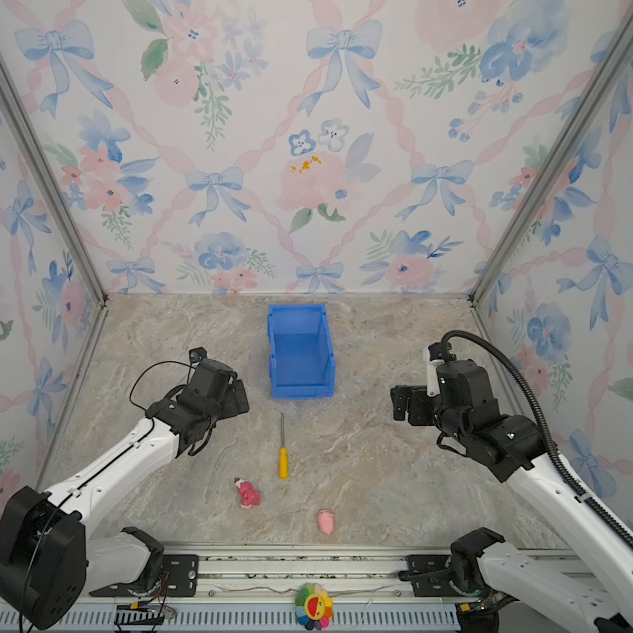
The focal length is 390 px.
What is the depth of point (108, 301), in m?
1.246
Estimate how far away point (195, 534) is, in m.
0.808
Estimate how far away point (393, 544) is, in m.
0.797
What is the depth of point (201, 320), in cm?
116.4
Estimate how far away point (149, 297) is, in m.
1.229
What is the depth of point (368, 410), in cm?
98.1
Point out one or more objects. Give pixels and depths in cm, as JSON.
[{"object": "pink pig toy", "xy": [326, 519], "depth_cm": 80.8}, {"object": "pink strawberry toy", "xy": [248, 497], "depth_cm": 81.8}, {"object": "blue plastic bin", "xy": [291, 334], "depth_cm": 112.7}]
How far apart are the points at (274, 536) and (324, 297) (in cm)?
69.9
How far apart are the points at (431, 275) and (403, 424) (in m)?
0.503
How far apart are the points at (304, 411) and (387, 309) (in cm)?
43.9
